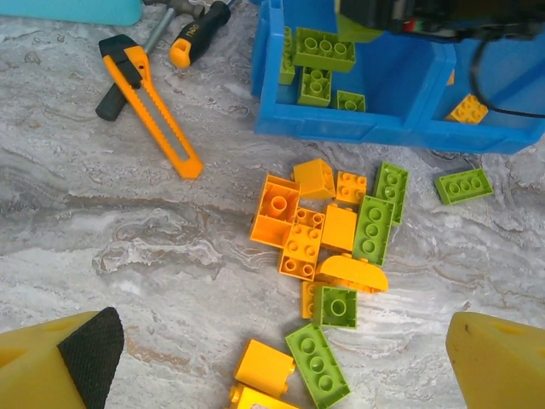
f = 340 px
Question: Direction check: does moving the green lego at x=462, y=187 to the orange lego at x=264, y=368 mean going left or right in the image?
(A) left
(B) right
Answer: A

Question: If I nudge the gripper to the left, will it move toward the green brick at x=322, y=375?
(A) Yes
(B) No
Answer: B

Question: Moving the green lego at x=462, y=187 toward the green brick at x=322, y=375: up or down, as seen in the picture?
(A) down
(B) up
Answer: A

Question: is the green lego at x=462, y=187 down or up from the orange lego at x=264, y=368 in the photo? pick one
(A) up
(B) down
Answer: A

